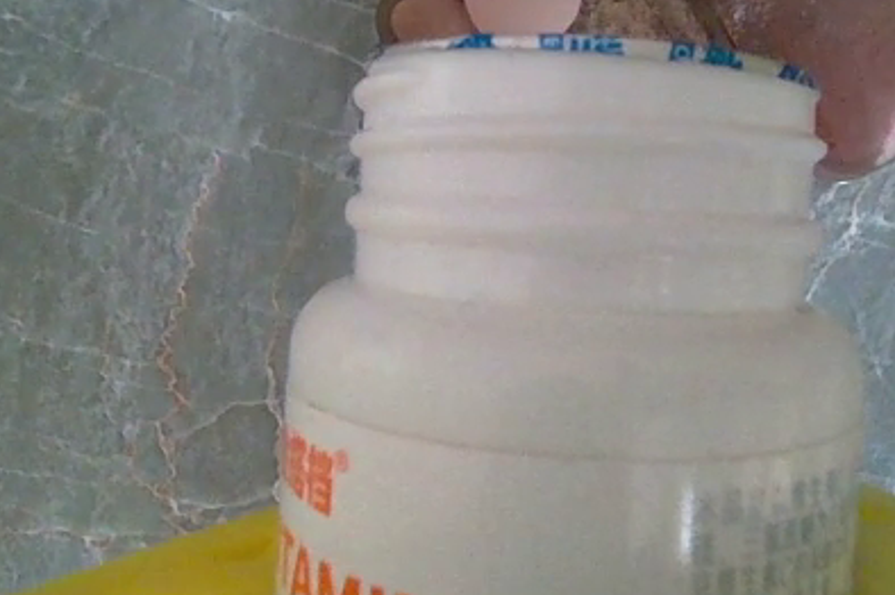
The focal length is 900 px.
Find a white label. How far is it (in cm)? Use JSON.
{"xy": [471, 591], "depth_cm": 5.5}
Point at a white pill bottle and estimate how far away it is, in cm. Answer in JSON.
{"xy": [571, 437], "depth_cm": 5.4}
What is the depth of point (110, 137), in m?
0.112
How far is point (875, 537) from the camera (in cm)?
7.4
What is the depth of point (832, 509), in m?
0.062
